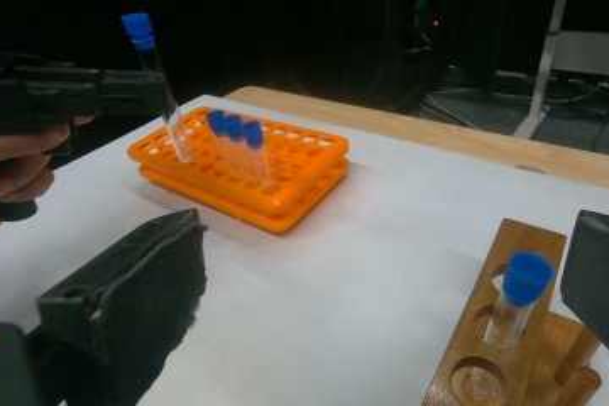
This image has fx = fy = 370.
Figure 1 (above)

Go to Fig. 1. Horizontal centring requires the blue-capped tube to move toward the right.
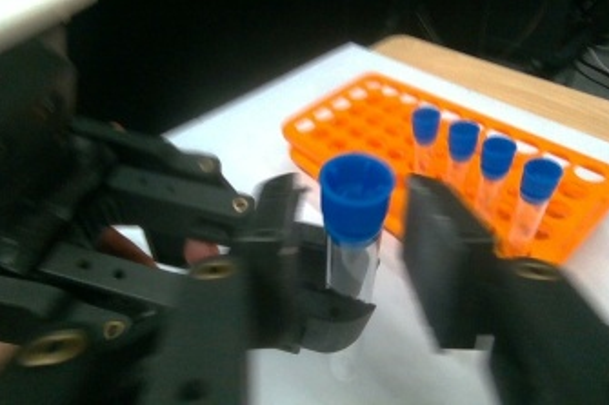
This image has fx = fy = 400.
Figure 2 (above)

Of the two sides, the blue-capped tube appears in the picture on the right.
